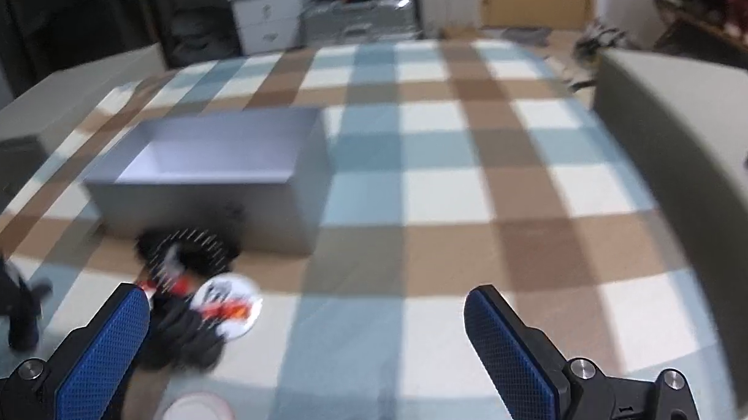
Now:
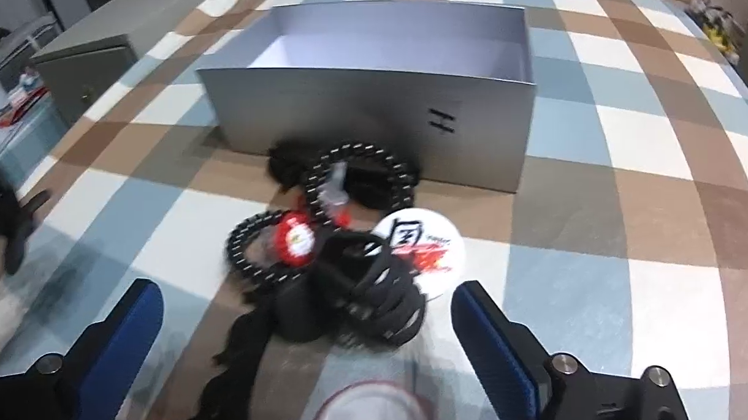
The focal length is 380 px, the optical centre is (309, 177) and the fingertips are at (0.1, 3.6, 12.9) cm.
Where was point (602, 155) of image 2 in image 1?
[395, 216]
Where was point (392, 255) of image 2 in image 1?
[197, 311]
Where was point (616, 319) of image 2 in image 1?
[381, 348]
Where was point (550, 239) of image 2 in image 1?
[333, 289]
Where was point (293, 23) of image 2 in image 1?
[158, 132]
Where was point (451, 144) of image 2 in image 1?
[250, 227]
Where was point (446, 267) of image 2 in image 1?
[244, 316]
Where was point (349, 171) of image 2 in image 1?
[180, 252]
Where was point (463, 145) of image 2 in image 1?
[260, 227]
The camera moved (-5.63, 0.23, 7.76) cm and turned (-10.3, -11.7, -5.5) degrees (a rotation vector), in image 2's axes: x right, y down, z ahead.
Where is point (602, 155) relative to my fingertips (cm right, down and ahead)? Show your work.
In image 1: (395, 216)
Lens distortion: too large to triangulate
Depth by eye ~ 17.2 cm
Right of the camera ~ 17.1 cm
Down from the camera ~ -1.3 cm
Offset = (right, down, depth) - fingertips = (17.1, -1.3, 17.2) - (0.1, 3.6, 12.9) = (17.0, -4.9, 4.3) cm
Between the fingers? no
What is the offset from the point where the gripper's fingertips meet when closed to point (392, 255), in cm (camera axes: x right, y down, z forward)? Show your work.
In image 1: (197, 311)
Lens distortion: too large to triangulate
Depth by eye ~ 12.0 cm
Right of the camera ~ 2.7 cm
Down from the camera ~ 2.6 cm
Offset = (right, down, depth) - fingertips = (2.7, 2.6, 12.0) - (0.1, 3.6, 12.9) = (2.6, -1.0, -0.9) cm
Between the fingers? maybe
